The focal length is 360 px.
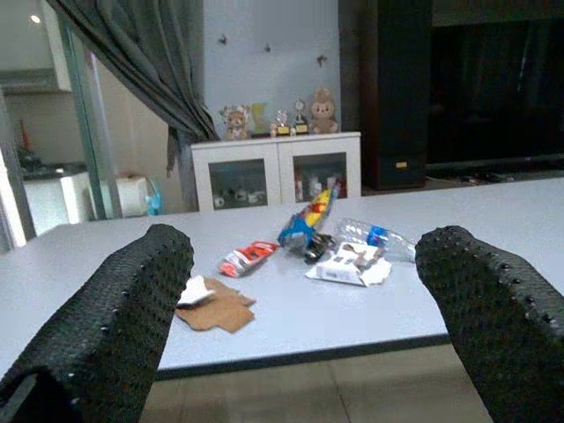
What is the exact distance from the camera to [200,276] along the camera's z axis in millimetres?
556

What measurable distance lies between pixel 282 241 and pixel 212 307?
0.709 ft

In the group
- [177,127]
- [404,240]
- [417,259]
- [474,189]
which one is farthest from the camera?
[177,127]

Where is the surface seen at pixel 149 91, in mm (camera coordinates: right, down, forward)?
(-565, -503, 1543)

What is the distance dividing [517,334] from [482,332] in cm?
1.1

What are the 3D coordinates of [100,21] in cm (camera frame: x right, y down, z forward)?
(-73.0, -75.7, 145.7)

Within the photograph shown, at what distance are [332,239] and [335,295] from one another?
0.16 metres

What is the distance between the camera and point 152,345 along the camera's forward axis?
7.6cm

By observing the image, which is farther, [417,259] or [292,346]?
[292,346]

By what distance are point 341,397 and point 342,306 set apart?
874mm

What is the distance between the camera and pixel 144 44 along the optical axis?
4.889 ft

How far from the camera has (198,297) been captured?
1.588ft

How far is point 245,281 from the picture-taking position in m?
0.53

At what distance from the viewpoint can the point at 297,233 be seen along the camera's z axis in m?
0.61

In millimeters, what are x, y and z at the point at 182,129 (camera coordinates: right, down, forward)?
(-436, -347, 1597)

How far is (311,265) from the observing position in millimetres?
567

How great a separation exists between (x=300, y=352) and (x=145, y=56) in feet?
4.89

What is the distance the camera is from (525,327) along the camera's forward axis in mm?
64

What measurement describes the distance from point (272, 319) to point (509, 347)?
1.238 ft

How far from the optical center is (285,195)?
4.768ft

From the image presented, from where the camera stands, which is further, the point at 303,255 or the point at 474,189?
the point at 474,189

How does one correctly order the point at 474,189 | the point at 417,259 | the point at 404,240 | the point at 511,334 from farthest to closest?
the point at 474,189 → the point at 404,240 → the point at 417,259 → the point at 511,334

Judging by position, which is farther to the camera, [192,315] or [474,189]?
[474,189]
